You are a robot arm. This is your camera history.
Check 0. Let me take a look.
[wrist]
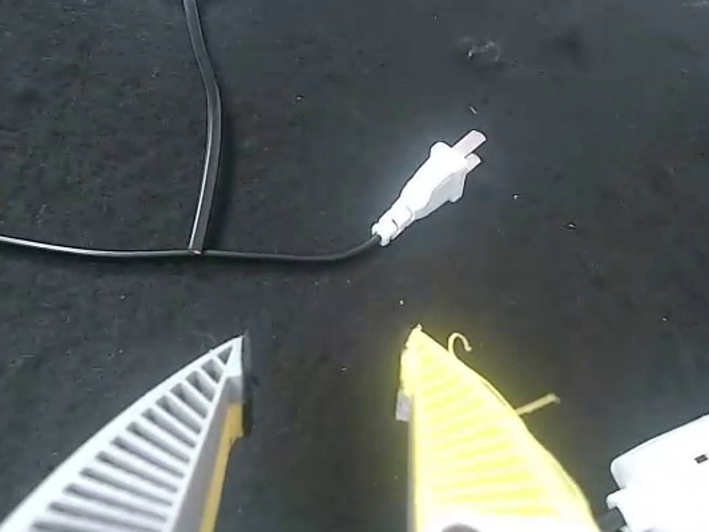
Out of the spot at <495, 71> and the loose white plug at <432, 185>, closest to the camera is the loose white plug at <432, 185>.
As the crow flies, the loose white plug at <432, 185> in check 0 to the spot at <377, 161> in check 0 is 3.2 centimeters.
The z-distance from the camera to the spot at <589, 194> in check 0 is 24.7 centimeters.
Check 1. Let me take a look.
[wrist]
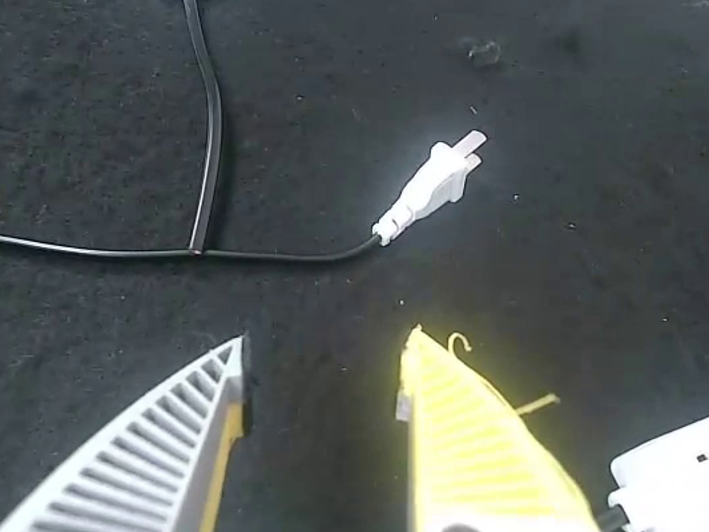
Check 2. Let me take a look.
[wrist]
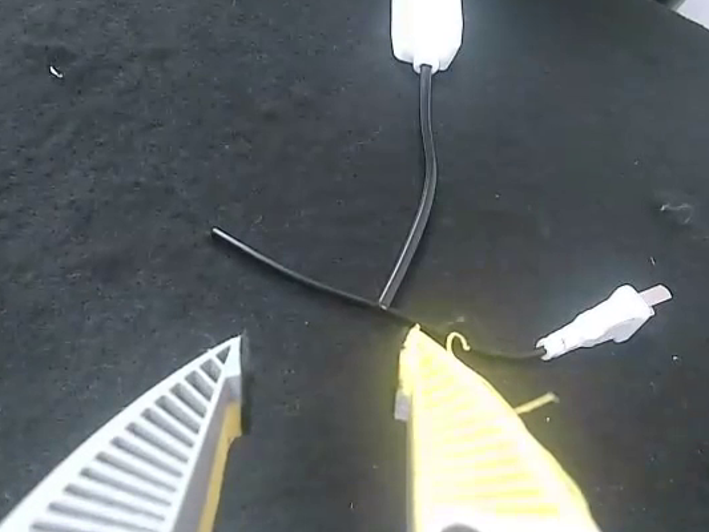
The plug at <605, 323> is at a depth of 22.8 centimeters.
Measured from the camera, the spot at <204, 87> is 25.0 centimeters away.
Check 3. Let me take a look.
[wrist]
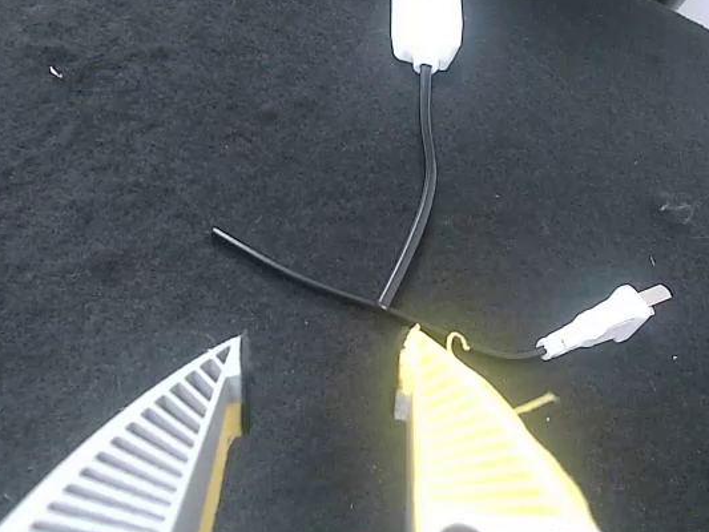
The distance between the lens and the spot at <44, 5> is 24.7 centimeters.
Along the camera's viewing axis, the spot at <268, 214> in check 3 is 22.7 centimeters out.
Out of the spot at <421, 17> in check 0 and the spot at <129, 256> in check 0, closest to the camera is the spot at <129, 256> in check 0.
